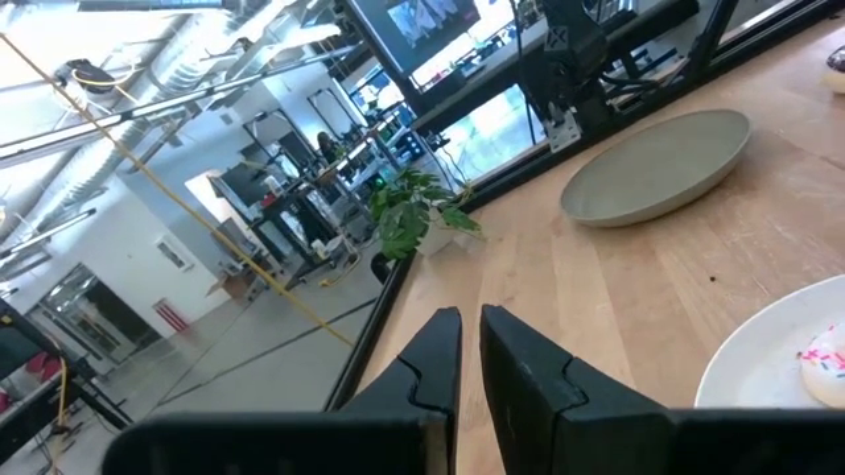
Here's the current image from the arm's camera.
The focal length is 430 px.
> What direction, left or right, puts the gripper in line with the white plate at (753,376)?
That's right.
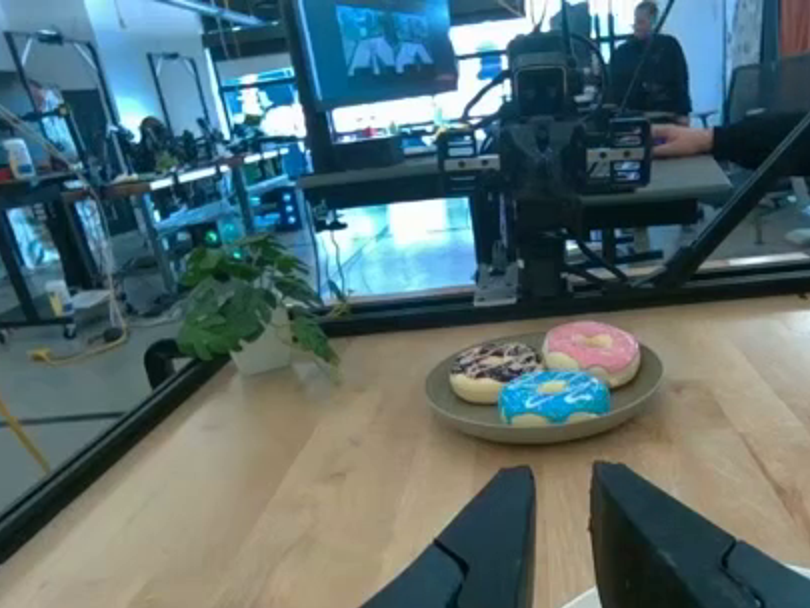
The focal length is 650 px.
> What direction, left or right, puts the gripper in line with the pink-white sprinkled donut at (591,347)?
That's right.
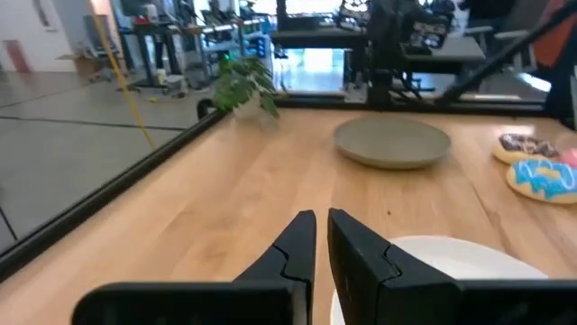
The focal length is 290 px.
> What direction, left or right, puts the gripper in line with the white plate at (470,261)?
That's right.
